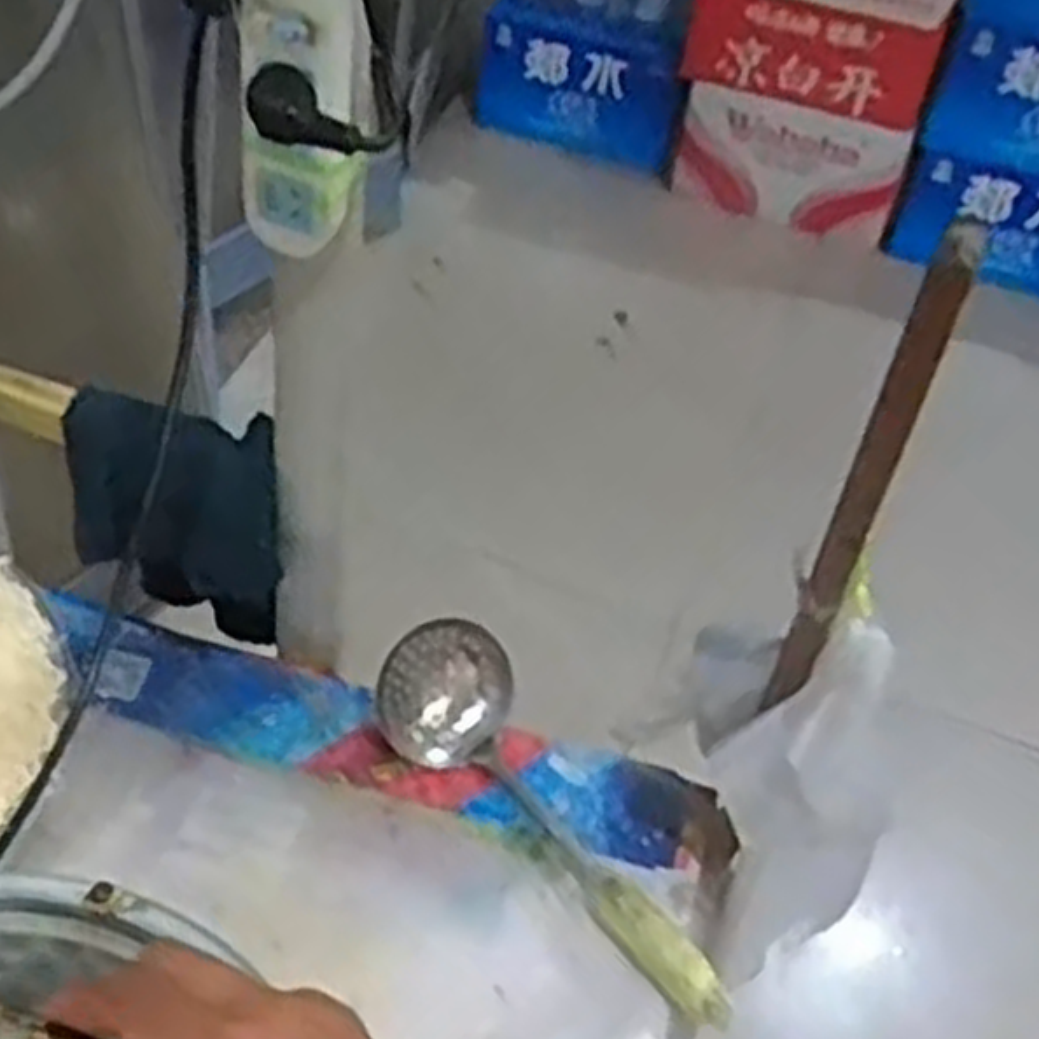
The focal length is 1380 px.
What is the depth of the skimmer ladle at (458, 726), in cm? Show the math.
Opposite edges: (428, 620), (696, 1025)
Actual size ≈ 34.4 cm
Size in the image = √((696 - 428)² + (1025 - 620)²) = 486 px
Depth = focal length × actual size / size in the image = 1380 × 34.4 / 486 = 97.7 cm
